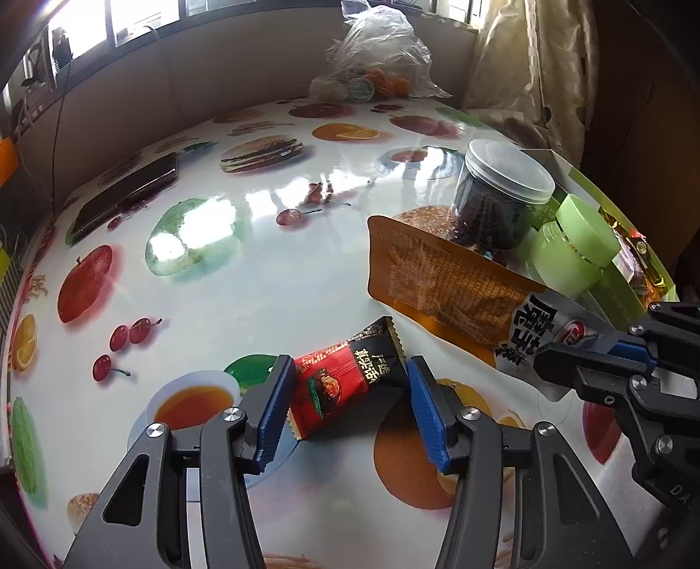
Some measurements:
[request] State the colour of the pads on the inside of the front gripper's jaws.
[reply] The pads are blue.
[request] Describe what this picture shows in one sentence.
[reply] Dark robotic grippers reach over a glossy table covered in food prints, with a small red and black packet between the front jaws, a larger pouch by the gripper on the right, and jars, a dark phone-like object and a plastic bag further back.
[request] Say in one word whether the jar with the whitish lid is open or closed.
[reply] Closed
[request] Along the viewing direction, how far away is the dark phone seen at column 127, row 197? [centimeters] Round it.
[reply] roughly 21 centimeters
